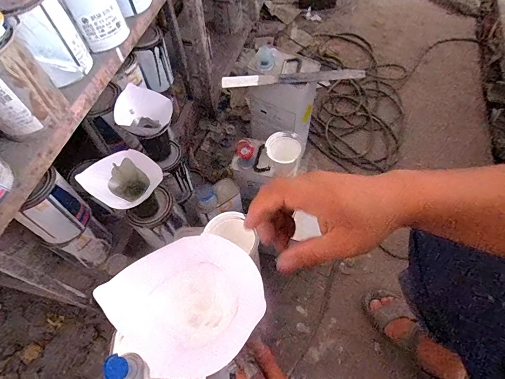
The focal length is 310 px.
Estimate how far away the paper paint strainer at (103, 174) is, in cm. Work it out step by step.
Opposite edges: (93, 198), (151, 159)
Physical size ~ 12.9 cm
Size in pixels = sqrt((151 - 93)**2 + (198 - 159)**2) = 70 px
Distance = focal length * physical size / size in pixels = 310 * 12.9 / 70 = 57.1 cm
